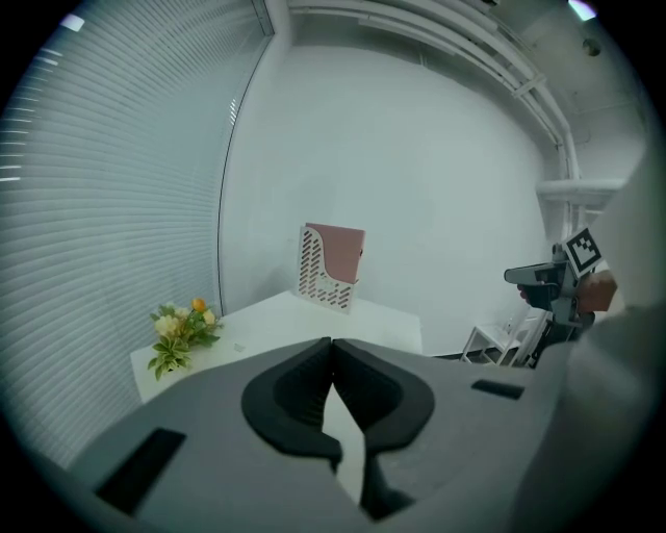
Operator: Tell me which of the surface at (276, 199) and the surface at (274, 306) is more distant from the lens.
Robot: The surface at (276, 199)
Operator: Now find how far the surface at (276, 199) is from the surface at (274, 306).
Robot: Around 654 mm
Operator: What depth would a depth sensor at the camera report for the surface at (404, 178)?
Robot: Around 858 mm
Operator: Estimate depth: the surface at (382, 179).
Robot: Around 863 mm
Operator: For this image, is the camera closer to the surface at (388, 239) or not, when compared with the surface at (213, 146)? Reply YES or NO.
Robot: NO
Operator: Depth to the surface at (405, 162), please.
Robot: Around 835 mm
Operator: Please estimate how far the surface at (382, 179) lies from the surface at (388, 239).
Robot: Around 374 mm
